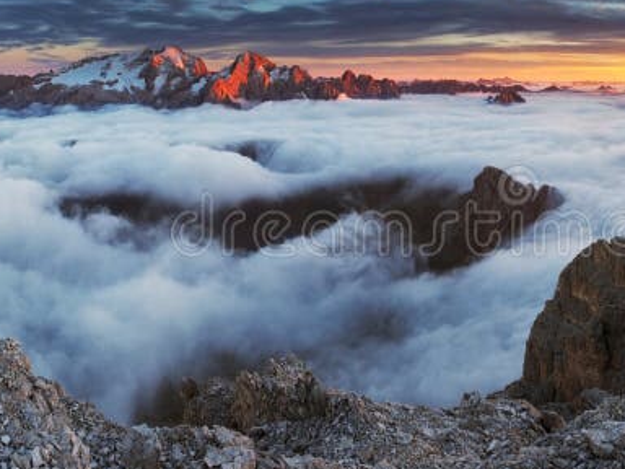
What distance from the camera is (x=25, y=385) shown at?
1443cm

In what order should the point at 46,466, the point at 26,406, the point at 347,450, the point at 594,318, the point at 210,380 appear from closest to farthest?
the point at 46,466 → the point at 26,406 → the point at 347,450 → the point at 210,380 → the point at 594,318

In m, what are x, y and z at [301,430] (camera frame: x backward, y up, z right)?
(-20.74, -5.55, -0.22)

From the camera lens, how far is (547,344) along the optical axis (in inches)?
2175

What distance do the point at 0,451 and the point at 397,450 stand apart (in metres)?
9.96

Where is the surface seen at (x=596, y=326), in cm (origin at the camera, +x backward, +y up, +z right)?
(-5135, -693, 2127)

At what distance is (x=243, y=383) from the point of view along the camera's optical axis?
79.8 ft

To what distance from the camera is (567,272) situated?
61.3m

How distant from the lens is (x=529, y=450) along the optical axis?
14.3m

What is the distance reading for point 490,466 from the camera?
45.7ft

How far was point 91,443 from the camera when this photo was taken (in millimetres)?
13781

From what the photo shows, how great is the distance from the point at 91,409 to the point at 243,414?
806cm

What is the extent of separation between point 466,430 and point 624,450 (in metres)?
8.20

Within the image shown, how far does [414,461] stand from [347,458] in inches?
81.0

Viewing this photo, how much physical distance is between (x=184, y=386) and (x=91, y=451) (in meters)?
18.0

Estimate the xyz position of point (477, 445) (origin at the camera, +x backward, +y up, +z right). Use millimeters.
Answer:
(-19651, -5867, 4626)

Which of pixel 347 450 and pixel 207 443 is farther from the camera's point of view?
pixel 347 450

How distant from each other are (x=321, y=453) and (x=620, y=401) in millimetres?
7778

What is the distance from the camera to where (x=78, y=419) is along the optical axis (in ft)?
50.6

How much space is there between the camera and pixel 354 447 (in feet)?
62.4

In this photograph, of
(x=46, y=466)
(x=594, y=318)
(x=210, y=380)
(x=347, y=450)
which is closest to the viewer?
(x=46, y=466)

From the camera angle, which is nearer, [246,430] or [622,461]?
[622,461]
